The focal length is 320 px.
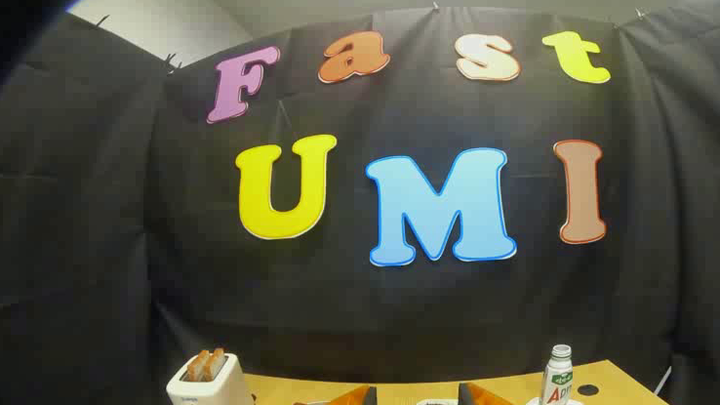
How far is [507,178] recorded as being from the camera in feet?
2.363

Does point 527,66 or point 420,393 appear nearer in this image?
point 420,393

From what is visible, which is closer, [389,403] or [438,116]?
[389,403]

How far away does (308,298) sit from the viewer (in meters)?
0.793

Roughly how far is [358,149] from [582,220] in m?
0.605

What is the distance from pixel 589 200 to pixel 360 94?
26.69 inches

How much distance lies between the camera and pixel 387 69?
2.691 feet

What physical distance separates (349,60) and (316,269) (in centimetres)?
67.2

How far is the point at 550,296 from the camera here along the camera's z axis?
0.661 m

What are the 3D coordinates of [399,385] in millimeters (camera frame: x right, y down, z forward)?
(83, 529, 681)

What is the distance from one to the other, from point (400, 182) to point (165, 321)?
0.937 m

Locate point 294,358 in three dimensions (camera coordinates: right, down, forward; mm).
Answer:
(-206, 484, 785)

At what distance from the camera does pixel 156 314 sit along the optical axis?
89.3 centimetres

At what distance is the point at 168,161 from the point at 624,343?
5.106 feet

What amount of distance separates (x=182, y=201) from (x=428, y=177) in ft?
2.441

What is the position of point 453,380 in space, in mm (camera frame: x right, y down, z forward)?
(231, 530, 688)

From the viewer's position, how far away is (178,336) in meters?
0.876

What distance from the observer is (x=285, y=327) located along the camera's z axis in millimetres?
799

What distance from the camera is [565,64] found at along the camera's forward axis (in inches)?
28.28

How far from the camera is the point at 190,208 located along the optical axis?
0.900 metres

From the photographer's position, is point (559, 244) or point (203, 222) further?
point (203, 222)
